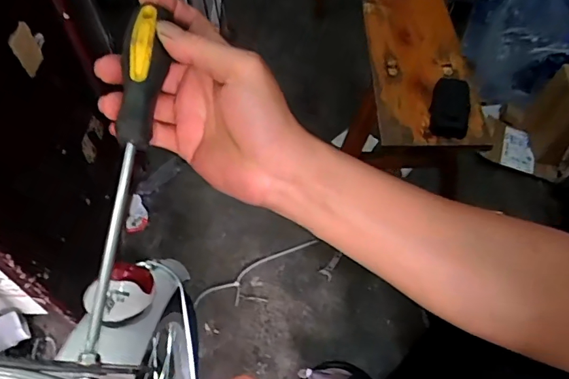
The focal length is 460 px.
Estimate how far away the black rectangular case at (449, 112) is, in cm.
67.4
